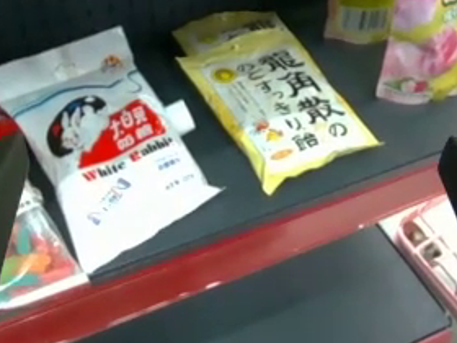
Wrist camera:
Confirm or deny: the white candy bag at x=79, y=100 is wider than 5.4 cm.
yep

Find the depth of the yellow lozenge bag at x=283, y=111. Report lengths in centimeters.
52.2

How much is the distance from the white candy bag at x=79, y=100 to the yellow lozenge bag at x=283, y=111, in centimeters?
19.4

